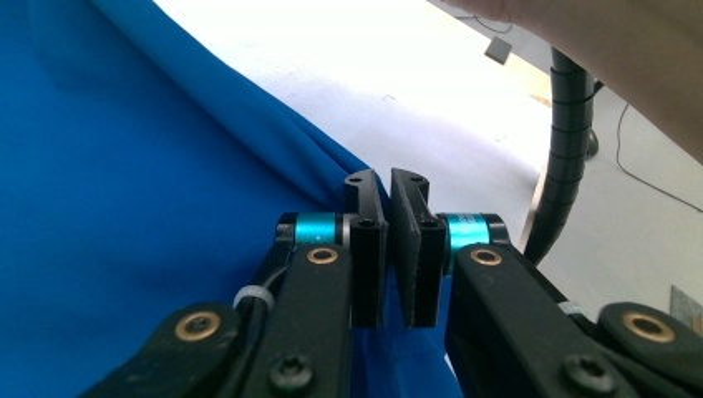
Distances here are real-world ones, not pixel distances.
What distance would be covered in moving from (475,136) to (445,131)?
0.022 meters

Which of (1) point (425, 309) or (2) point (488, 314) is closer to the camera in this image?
(2) point (488, 314)

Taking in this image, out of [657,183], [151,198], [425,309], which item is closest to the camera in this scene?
[425,309]

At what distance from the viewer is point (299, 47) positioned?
0.777 ft

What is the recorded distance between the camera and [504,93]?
279 mm

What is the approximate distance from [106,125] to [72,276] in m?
0.078

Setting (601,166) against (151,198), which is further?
(601,166)

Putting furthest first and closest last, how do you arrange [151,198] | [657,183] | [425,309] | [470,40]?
[657,183] > [470,40] > [151,198] > [425,309]

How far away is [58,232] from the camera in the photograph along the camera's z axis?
113 millimetres

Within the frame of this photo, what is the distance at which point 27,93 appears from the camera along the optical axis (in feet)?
0.493

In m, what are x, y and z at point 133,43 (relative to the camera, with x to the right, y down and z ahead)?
(-0.102, -0.072, 0.167)

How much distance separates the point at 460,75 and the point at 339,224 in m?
0.225

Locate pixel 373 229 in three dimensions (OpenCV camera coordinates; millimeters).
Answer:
(6, 8, 89)

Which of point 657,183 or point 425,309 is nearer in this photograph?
point 425,309

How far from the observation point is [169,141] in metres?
0.162

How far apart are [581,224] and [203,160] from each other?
1.670 metres

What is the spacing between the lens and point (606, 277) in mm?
1330

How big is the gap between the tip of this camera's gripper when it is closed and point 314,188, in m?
0.059

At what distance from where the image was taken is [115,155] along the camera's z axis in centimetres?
14.8

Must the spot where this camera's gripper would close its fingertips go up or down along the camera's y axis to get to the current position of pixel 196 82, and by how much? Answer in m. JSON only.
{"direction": "up", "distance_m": 0.059}

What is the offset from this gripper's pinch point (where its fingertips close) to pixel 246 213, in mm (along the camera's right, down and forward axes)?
(-54, 0, 37)

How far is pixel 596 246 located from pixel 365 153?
1580mm

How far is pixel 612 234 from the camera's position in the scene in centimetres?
149.2

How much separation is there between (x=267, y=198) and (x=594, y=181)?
1.937 metres

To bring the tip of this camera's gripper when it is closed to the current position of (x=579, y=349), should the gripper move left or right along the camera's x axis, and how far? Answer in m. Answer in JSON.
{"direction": "right", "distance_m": 0.022}

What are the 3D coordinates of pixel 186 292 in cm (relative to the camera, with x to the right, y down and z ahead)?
(-5.4, 3.1, 11.8)

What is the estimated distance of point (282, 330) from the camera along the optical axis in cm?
5.5
